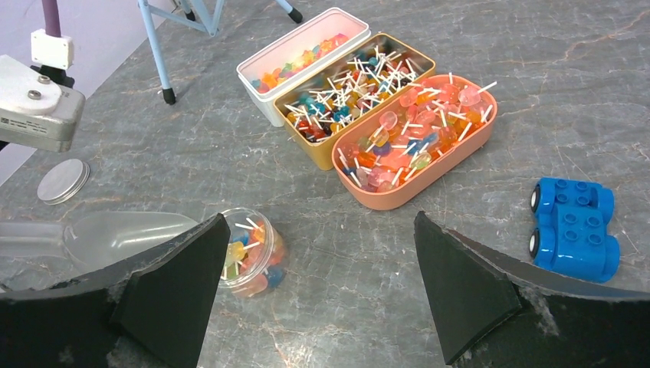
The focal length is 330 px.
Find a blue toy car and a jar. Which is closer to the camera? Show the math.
Blue toy car: at (574, 249), depth: about 26.8 cm
Jar: at (254, 272), depth: about 31.4 cm
Depths: 26.8 < 31.4
Closer: blue toy car
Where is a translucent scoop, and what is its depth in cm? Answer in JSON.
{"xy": [44, 241], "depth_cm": 26.2}
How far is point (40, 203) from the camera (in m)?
0.54
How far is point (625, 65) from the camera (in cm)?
39.5
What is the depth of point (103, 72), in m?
0.78
